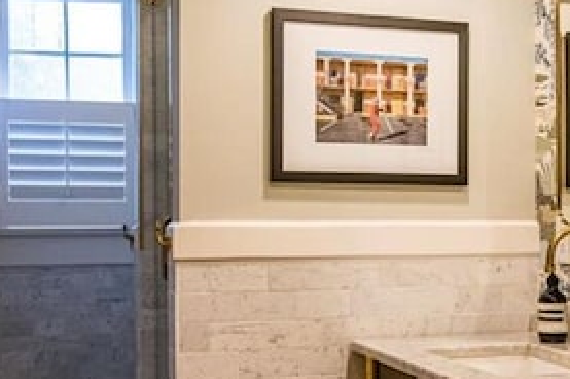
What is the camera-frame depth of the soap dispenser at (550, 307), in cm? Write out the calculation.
Edge pixels: (552, 271), (552, 343)
Actual size across the line of sight ≈ 18.1 cm
Apparent size = 343 − 271 = 72 px
Focal length ≈ 880 px
Depth = focal length × actual size ÷ apparent size = 880 × 18.1 ÷ 72 = 221.2 cm
